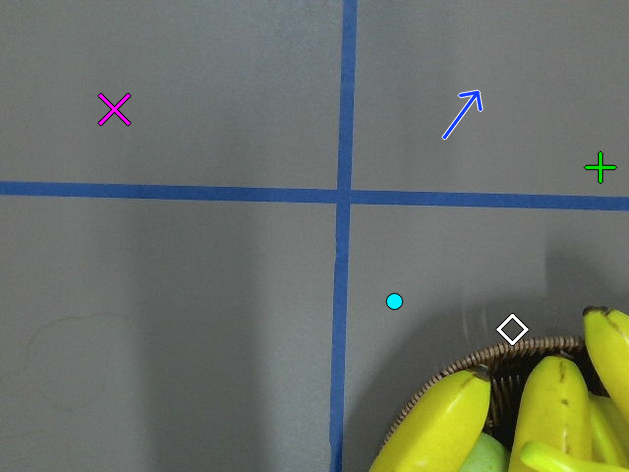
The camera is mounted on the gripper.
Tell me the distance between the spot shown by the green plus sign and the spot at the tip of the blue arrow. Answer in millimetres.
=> 105 mm
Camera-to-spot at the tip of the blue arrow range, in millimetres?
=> 325 mm
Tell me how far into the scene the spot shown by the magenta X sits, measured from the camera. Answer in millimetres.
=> 326 mm
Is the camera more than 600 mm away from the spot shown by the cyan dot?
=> Nope
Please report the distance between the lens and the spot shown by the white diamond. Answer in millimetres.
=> 333 mm
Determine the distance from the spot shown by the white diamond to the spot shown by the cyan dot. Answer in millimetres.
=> 89 mm
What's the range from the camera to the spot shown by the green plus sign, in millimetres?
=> 327 mm
